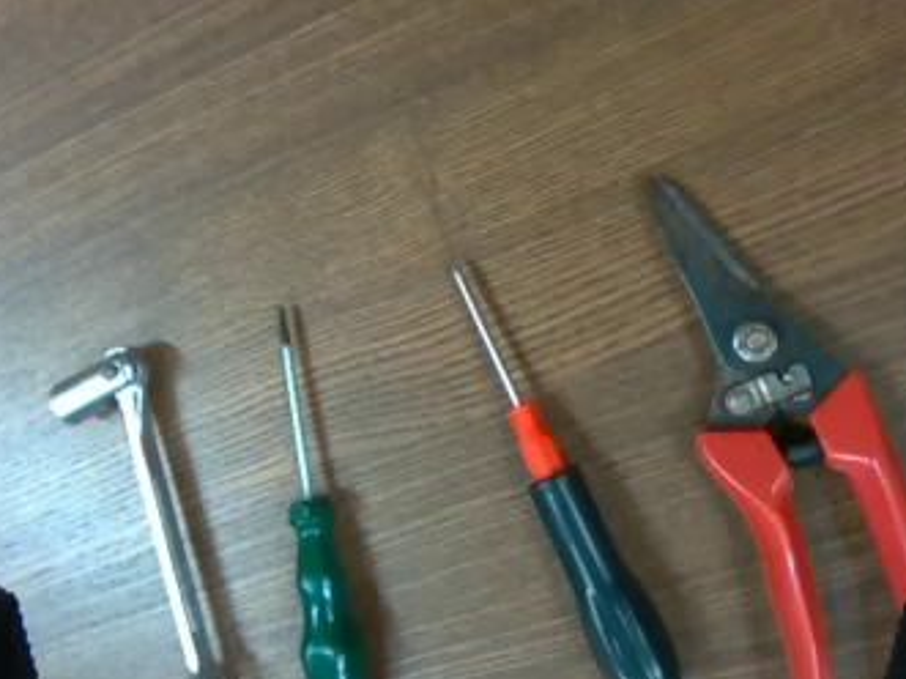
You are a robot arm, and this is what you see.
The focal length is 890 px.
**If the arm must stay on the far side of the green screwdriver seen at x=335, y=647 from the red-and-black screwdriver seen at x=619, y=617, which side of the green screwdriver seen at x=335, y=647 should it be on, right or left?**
Left

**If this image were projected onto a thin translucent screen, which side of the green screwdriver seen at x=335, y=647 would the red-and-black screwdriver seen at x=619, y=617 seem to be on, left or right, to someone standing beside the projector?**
Right

